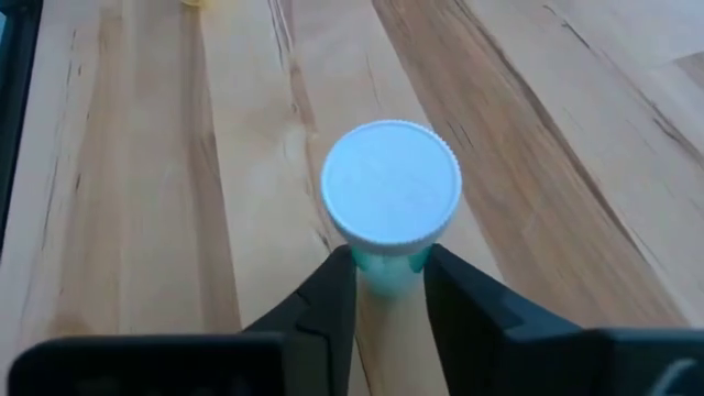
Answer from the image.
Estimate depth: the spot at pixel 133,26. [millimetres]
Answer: around 198mm
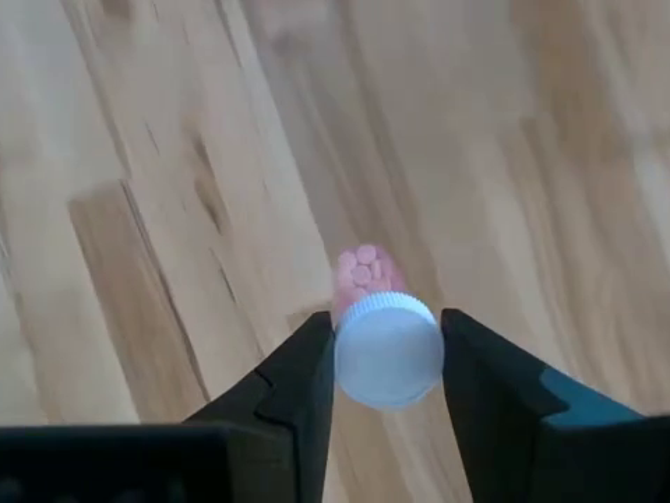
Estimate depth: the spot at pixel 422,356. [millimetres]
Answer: around 100mm
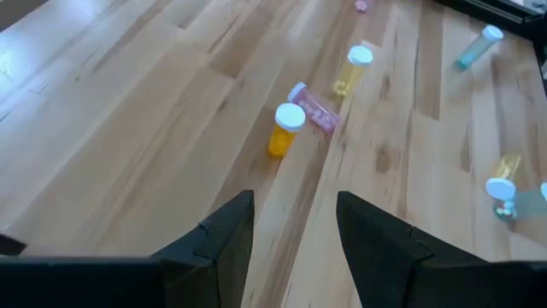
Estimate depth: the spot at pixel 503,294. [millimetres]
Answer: around 40mm
